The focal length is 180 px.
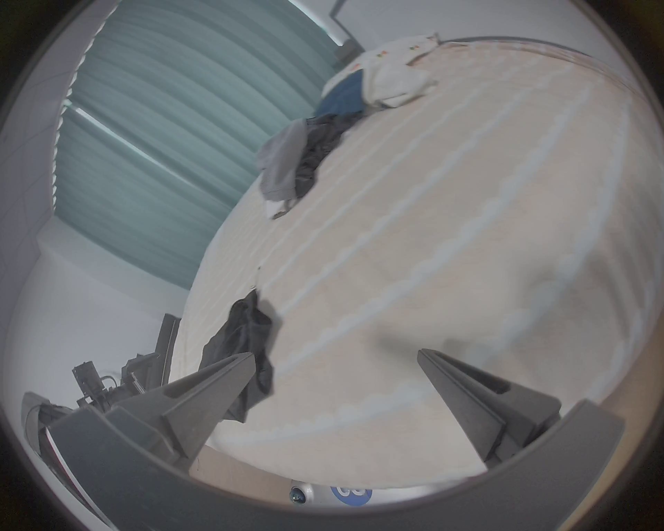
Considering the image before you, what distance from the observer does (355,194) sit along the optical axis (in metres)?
0.257

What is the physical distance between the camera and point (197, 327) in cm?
58.9

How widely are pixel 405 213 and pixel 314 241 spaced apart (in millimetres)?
144

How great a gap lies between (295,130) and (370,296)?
1.306ft

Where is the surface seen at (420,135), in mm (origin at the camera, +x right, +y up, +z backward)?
(132, 194, -213)

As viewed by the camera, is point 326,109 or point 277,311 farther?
point 326,109

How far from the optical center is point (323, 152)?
39.9cm

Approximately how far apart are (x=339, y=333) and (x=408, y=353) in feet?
0.235

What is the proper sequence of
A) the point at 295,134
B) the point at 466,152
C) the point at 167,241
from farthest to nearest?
the point at 167,241, the point at 295,134, the point at 466,152

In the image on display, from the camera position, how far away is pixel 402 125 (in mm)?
257

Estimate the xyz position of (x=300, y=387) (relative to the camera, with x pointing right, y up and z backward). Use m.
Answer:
(-0.034, -0.133, -0.173)

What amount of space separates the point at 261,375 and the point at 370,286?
18.7 cm

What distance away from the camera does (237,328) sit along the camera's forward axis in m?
0.254

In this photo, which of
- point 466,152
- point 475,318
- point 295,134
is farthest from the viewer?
point 295,134

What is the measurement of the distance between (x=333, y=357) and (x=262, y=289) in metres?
0.214

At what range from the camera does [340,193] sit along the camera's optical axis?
0.937 feet

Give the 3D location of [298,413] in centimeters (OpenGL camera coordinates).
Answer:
(-3.5, -15.8, -15.7)

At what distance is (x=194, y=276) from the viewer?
6.918 ft

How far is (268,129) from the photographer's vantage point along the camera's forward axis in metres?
1.194

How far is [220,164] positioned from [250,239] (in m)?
1.320

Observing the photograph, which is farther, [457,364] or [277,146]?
[277,146]

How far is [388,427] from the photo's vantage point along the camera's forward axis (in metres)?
0.103

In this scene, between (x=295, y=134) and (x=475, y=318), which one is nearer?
(x=475, y=318)
